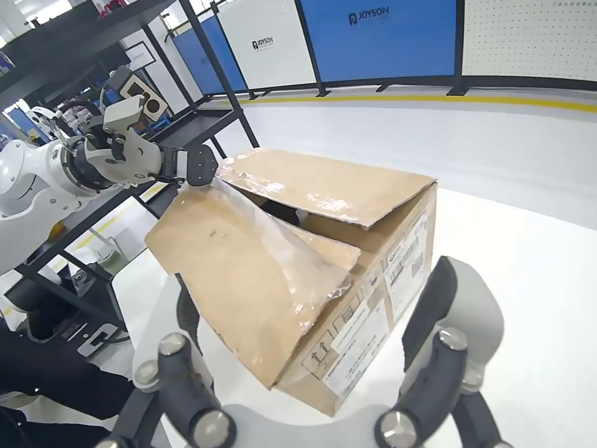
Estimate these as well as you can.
Compared to 20 centimetres, is the taped box wider?
yes

How far into the scene is the printed label seen at column 406, row 272, counting from the camera, in cm?
27.8

